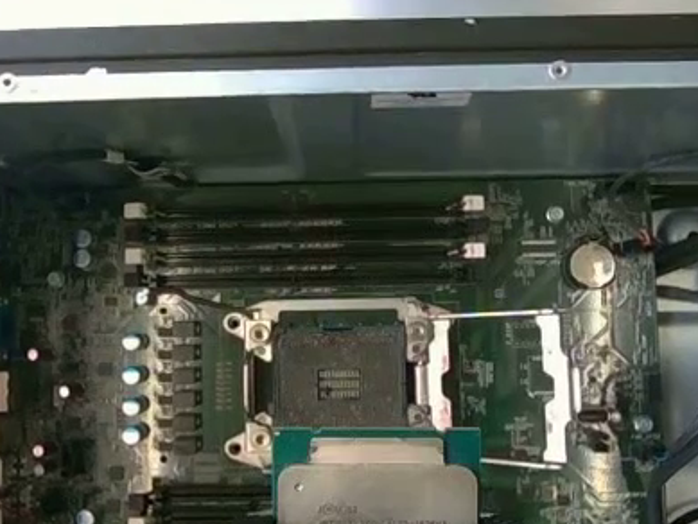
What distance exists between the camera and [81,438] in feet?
1.031

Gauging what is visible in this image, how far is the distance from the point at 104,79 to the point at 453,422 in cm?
20.5

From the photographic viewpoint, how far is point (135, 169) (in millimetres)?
299

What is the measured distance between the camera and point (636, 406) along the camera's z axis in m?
0.317

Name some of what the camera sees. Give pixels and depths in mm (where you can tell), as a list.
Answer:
- green motherboard (49, 352): 317 mm
- cpu cover (557, 390): 318 mm
- thin wire lever (485, 314)

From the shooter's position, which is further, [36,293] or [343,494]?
[36,293]

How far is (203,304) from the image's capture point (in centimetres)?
32.0

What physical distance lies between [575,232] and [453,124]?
108 millimetres

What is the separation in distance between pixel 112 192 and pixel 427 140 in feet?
0.495

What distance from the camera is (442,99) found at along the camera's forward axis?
0.219 m

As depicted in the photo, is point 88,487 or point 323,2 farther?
point 323,2

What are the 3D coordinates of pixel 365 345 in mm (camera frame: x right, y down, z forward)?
(7, 37, 316)

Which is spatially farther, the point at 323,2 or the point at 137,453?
the point at 323,2

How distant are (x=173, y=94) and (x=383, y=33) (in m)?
0.054

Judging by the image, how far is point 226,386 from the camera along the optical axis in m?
0.317

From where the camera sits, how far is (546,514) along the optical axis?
31.3 centimetres

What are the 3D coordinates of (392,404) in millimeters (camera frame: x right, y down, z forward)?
(19, 62, 312)

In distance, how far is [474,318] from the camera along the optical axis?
32.0 cm
